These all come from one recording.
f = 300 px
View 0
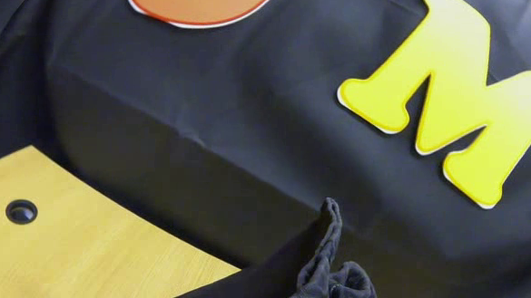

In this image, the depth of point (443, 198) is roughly 409 mm.
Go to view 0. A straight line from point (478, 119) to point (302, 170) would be 301 mm long.
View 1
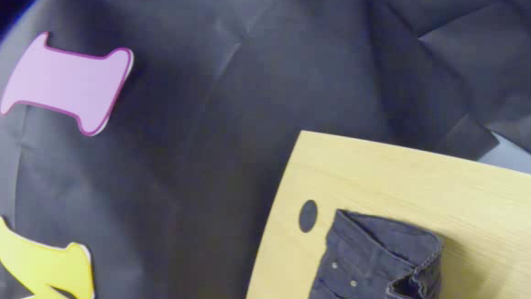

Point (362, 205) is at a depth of 354 mm.
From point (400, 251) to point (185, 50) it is 512 mm.
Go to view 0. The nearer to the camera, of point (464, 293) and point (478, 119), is point (478, 119).
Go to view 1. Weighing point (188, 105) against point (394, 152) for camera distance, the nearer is point (394, 152).
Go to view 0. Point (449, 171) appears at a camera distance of 395 mm.
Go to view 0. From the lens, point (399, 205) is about 417 mm away.
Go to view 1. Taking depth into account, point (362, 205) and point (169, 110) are 385 mm apart.
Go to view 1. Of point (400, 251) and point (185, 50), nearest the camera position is point (400, 251).
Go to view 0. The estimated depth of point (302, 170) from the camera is 423 mm.
